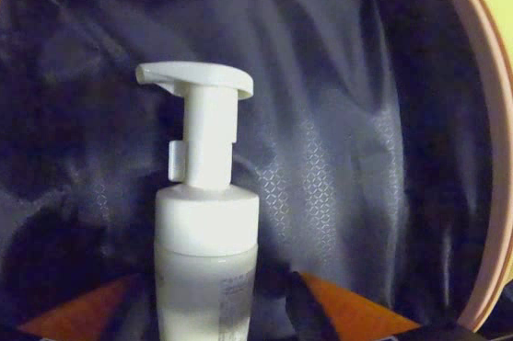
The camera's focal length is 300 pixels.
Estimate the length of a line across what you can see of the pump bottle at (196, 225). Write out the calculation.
Real size ≈ 3.9 cm
Edges: (155, 229), (259, 221)
Size in the image = √((259 - 155)² + (229 - 221)²) = 104 px
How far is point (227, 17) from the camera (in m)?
0.14
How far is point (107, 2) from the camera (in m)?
0.14
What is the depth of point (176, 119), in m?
0.14
